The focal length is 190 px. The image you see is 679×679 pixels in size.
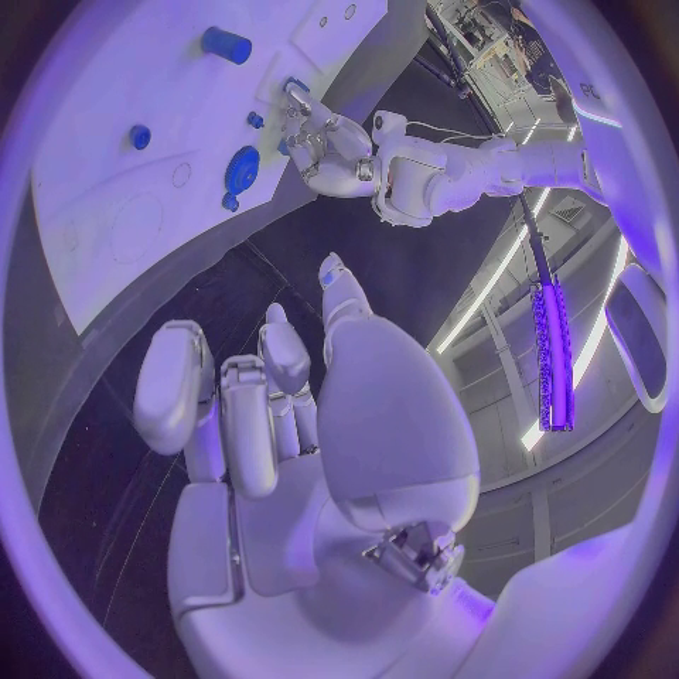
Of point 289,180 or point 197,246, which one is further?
point 289,180

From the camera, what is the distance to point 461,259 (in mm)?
1102

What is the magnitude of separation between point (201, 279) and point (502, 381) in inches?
124.64

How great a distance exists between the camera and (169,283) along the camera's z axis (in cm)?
22.3

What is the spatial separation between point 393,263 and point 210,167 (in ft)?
3.583

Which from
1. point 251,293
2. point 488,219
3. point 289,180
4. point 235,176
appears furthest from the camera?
point 488,219

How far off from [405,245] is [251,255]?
2.829 ft

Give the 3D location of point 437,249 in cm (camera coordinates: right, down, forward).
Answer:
(66.9, -46.2, 107.5)

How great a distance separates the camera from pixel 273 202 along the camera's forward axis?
1.324 feet

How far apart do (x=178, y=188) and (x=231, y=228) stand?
0.179 meters

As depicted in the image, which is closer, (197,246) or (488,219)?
(197,246)

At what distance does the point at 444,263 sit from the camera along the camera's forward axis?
3.642ft

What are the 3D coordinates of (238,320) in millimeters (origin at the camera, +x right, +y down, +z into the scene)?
(-392, -62, 728)

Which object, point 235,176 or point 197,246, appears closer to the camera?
point 235,176

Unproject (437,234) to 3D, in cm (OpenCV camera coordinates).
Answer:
(65.9, -53.4, 103.9)

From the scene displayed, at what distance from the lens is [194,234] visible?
0.213 meters

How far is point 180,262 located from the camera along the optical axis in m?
0.224

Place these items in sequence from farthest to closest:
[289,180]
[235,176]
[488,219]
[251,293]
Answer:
[488,219], [251,293], [289,180], [235,176]

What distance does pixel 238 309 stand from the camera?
728 millimetres

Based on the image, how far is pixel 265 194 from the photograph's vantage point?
33.8 cm

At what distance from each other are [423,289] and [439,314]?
8.53 inches

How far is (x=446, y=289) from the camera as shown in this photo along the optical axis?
46.26 inches
